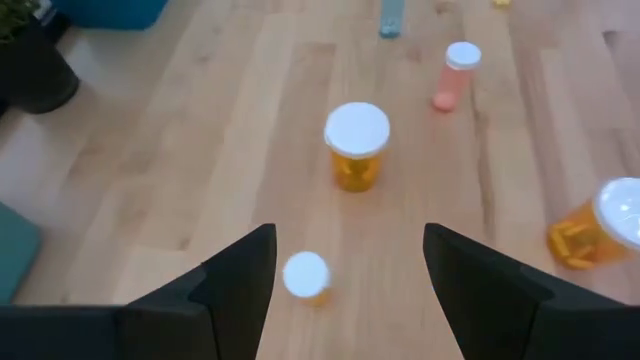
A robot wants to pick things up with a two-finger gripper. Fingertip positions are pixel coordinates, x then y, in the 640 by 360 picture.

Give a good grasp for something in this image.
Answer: [[278, 303], [342, 266]]

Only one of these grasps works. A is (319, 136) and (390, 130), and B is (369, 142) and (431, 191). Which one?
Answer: A

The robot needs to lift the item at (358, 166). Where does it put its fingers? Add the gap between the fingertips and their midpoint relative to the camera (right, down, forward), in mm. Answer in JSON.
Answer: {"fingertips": [[313, 150], [397, 152]], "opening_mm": 65, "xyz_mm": [25, -25, 252]}

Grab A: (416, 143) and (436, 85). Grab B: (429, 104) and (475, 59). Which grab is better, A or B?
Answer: B

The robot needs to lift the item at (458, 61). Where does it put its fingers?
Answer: [[426, 74], [481, 89]]

